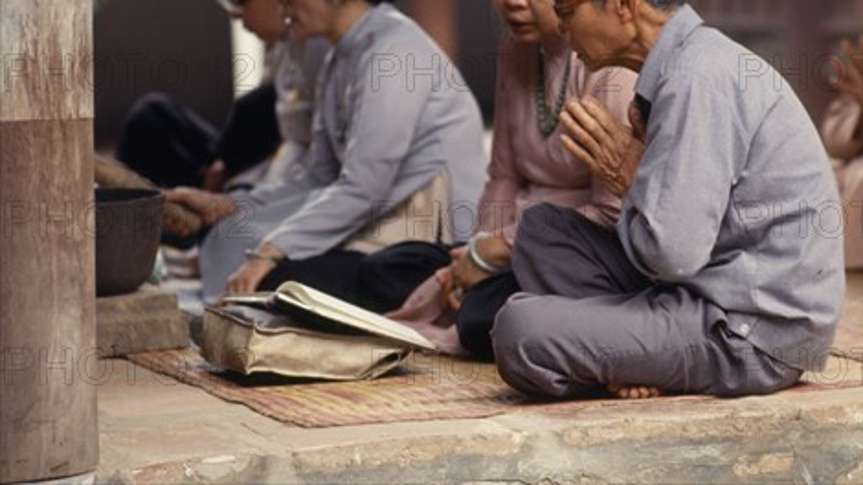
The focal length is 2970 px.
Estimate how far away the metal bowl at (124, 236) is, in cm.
877.3
